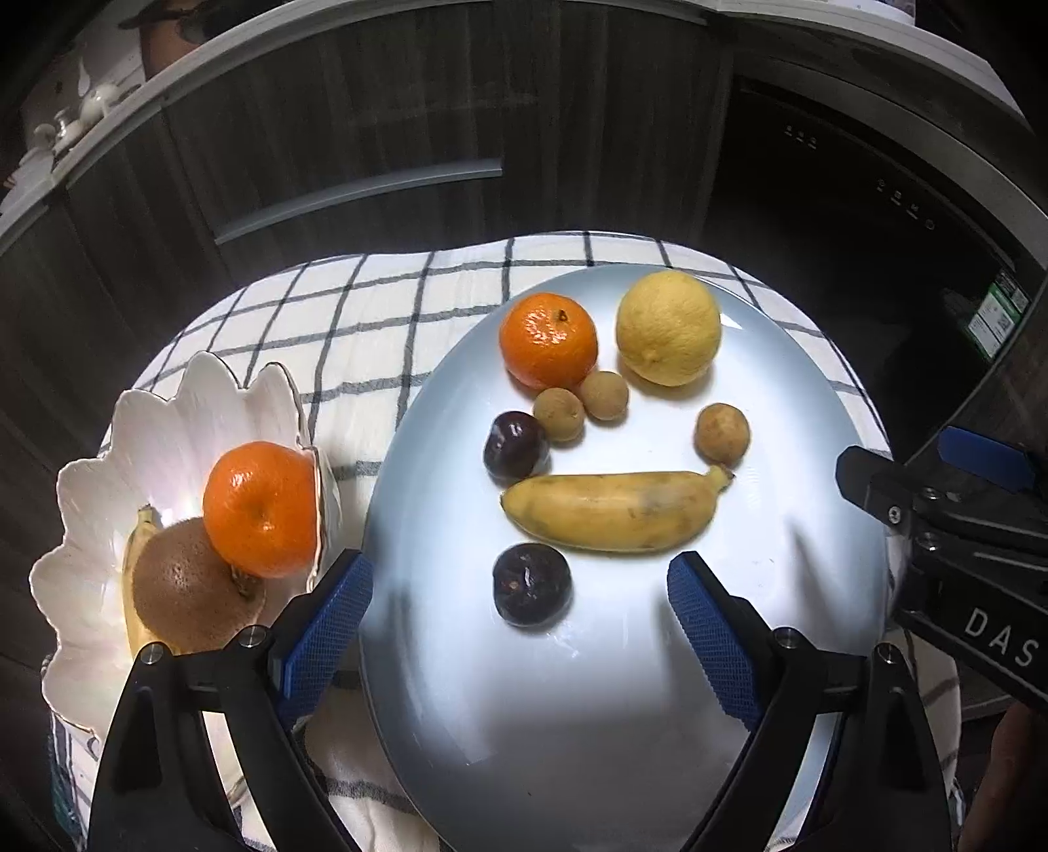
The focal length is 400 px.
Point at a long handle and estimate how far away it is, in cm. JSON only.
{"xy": [357, 193], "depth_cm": 57.4}
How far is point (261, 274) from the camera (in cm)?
65.8
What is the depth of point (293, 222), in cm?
58.6
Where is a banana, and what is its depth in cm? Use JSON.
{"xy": [612, 510], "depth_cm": 13.9}
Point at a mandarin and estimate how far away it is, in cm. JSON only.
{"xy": [549, 339], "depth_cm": 17.1}
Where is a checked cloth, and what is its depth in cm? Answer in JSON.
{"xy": [367, 314], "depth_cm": 25.0}
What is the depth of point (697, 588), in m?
0.092
